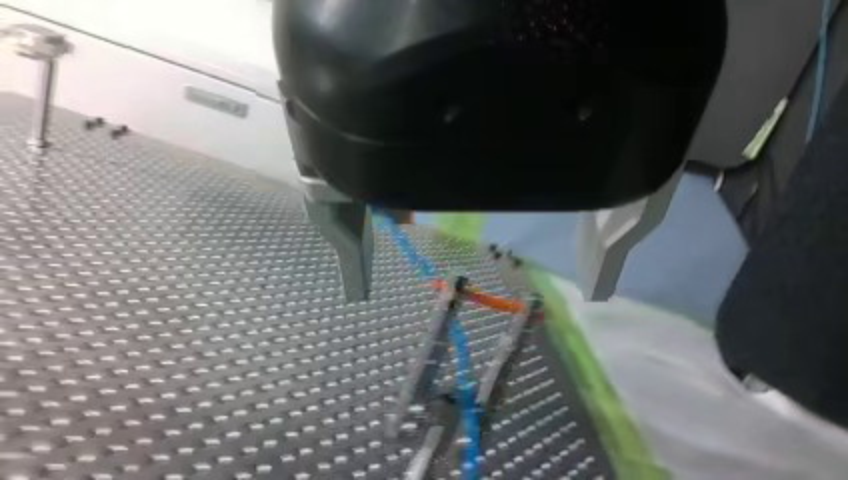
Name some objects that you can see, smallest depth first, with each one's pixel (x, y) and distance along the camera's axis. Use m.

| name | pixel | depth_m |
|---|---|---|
| metal post | [433, 353] | 0.188 |
| green tape | [629, 453] | 0.459 |
| metal post | [43, 99] | 0.582 |
| green tape | [463, 225] | 0.853 |

